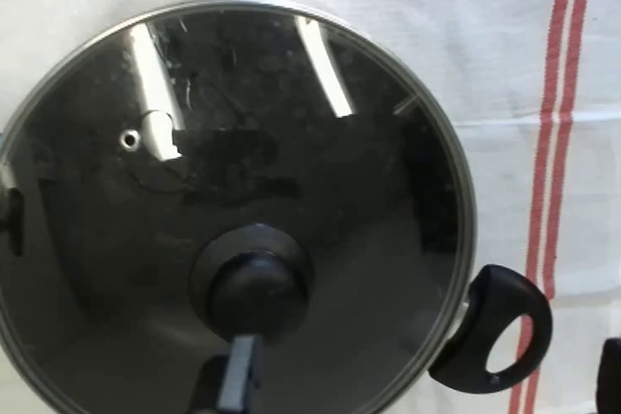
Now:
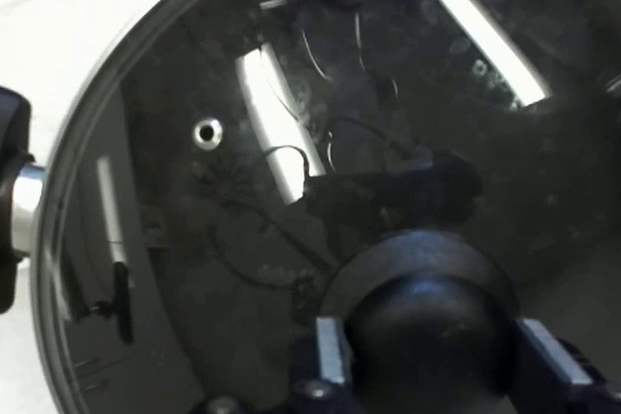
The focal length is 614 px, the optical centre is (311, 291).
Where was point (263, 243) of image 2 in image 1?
[156, 211]
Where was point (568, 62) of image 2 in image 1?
[361, 124]
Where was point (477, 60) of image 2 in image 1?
[308, 115]
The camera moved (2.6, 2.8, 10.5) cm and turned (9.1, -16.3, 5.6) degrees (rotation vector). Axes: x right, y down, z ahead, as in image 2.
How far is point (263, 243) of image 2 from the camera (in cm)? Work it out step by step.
Match in image 1: (156, 211)
Lens distortion: small
With the camera's turn undone = (156, 211) rotated by (-9.1, 16.3, -5.6) degrees = (332, 317)
Disparity in y = 317 - 243 = 74 px
Pixels from centre = 317 - 291 = 26 px
Depth = (focal length * move down - pixels from centre * move ahead) / disparity = (614 * 2.8 - 26 * 10.5) / 74 = (1719.2 - 273) / 74 = 1446.2 / 74 = 19.5 cm
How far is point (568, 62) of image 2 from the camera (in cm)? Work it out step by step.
Match in image 1: (361, 124)
Lens distortion: small
With the camera's turn undone = (361, 124) rotated by (-9.1, 16.3, -5.6) degrees = (529, 206)
Disparity in y = 206 - 62 = 144 px
Pixels from centre = 206 - 291 = -85 px
Depth = (focal length * move down - pixels from centre * move ahead) / disparity = (614 * 2.8 - (-85) * 10.5) / 144 = (1719.2 - (-892.5)) / 144 = 2611.7 / 144 = 18.1 cm
